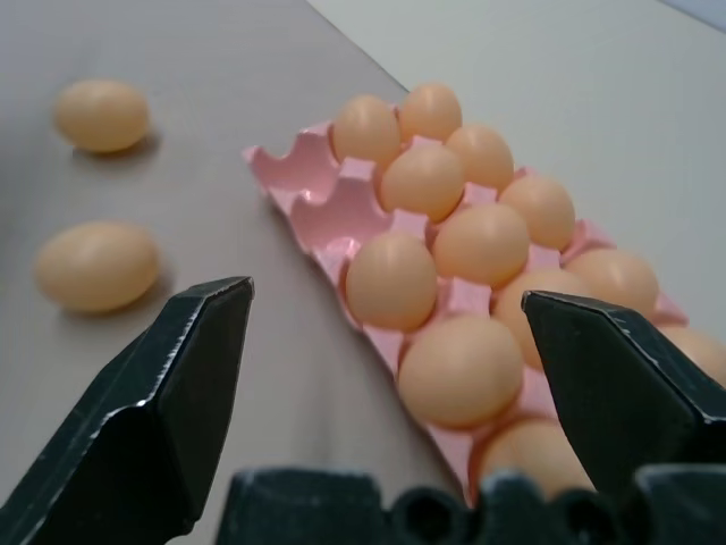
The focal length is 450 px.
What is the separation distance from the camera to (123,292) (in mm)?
191

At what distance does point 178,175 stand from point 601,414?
0.254 meters

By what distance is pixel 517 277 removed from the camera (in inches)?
7.83

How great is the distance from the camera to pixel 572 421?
85 mm

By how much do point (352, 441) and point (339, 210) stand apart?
116 mm

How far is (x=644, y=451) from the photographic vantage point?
65 millimetres

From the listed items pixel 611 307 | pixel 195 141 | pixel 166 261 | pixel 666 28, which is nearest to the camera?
pixel 611 307

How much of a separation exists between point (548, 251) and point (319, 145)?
0.447 feet

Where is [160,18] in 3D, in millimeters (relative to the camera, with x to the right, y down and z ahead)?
(-170, -217, 383)

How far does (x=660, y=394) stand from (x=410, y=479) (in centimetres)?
13.6

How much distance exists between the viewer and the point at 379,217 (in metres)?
0.228

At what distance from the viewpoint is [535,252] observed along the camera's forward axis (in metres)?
0.207

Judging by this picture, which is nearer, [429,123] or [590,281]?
[590,281]

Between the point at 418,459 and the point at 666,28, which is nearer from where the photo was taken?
the point at 418,459

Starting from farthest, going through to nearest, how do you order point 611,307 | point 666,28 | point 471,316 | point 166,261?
point 666,28
point 166,261
point 471,316
point 611,307

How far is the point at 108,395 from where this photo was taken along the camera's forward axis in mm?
57

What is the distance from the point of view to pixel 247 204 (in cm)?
25.8

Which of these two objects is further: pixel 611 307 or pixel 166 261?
pixel 166 261

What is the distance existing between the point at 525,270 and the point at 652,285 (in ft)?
0.181

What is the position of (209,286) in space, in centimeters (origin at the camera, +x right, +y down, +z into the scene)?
(-2.9, 0.3, 8.9)

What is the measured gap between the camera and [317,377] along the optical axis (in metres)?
0.201

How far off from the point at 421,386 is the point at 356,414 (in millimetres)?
41

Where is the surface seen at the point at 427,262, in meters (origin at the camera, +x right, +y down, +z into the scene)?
(0.029, -0.003, 0.189)
